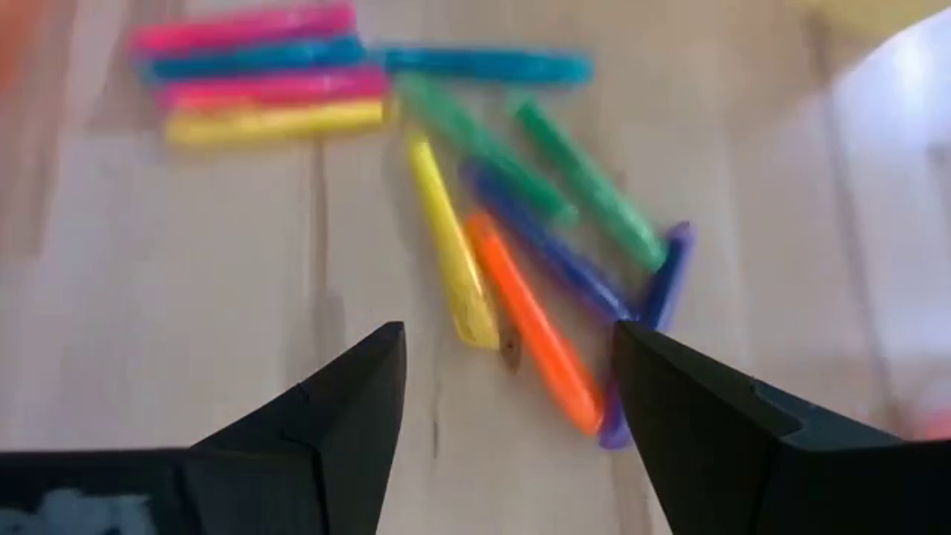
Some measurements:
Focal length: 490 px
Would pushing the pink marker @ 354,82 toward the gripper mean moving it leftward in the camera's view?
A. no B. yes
A.
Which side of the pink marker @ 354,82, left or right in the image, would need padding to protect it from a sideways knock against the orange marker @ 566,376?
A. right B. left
A.
